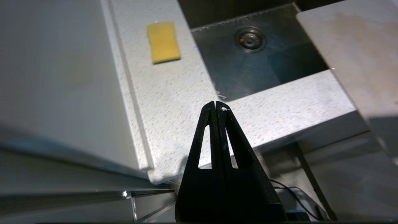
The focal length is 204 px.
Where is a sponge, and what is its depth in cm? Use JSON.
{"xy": [163, 42], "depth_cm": 43.1}
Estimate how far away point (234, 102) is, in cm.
40.5
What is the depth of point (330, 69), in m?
0.43
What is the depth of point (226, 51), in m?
0.73
